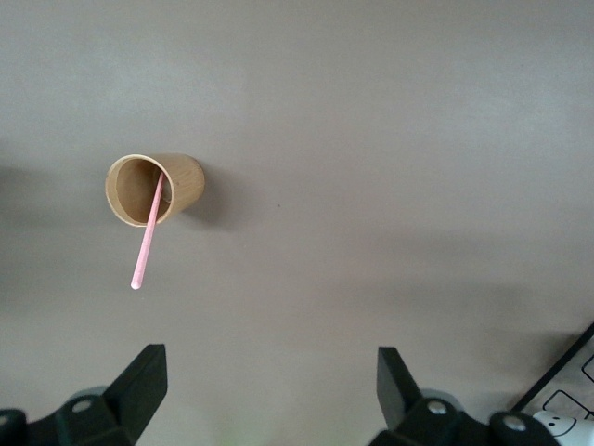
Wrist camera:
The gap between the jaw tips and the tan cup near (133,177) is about 36.6 centimetres.
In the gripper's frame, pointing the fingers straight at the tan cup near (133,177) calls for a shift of 19.5 centimetres left and 8.5 centimetres up.
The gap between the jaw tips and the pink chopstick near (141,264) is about 24.7 centimetres.
